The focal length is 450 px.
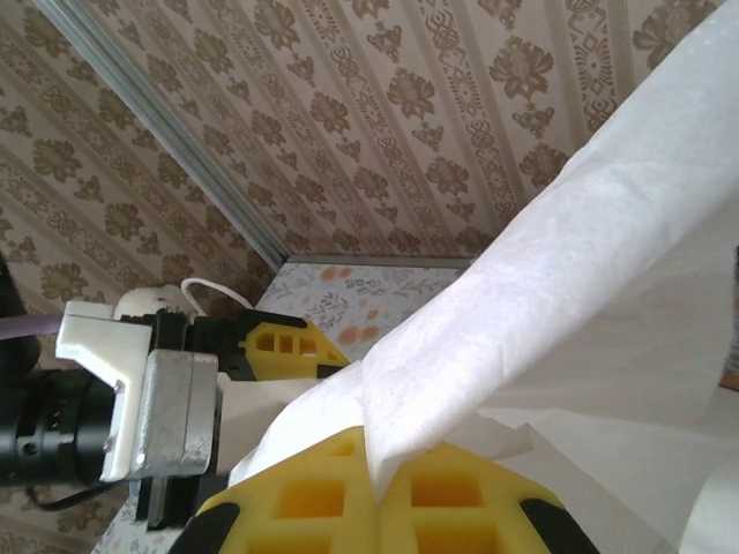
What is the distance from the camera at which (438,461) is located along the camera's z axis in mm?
74

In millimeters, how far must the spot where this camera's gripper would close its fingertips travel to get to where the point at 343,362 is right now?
164

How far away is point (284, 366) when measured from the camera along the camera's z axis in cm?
24.6

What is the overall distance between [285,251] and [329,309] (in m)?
0.28

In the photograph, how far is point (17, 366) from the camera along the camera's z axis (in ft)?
0.66

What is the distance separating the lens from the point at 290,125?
71.5 cm

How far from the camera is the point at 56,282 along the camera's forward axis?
0.72 m

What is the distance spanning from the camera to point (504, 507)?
6.0 centimetres

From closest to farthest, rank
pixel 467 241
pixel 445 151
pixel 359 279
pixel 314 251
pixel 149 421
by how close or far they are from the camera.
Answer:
pixel 149 421 → pixel 445 151 → pixel 467 241 → pixel 359 279 → pixel 314 251

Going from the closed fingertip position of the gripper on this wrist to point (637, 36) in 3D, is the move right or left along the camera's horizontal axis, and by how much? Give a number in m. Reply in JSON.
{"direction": "right", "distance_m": 0.244}

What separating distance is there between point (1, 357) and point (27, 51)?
71.1cm

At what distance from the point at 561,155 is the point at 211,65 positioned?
525 mm

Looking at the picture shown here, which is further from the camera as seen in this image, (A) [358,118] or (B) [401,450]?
(A) [358,118]

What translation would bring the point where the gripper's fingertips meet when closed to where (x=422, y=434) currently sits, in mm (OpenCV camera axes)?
(7, -9, -18)

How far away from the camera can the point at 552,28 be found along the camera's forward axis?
1.441 feet

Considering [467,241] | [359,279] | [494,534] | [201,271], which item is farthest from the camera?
[201,271]

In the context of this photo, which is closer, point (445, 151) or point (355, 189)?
point (445, 151)

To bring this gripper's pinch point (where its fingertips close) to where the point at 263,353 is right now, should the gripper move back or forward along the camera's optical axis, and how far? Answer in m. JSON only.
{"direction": "forward", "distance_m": 0.145}

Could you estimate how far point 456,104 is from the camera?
0.55 meters

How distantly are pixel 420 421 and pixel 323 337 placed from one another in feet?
0.60

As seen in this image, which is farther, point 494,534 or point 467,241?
point 467,241

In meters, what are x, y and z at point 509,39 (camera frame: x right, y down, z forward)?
(0.143, -0.247, 0.465)

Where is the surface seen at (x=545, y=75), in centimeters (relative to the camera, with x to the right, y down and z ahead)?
(18.5, -21.5, 47.8)

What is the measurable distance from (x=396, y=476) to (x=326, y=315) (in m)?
0.76

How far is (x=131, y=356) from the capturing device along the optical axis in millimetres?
161

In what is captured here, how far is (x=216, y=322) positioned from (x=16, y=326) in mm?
82

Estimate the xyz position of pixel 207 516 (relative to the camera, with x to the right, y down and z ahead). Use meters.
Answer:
(-0.022, 0.032, 0.060)
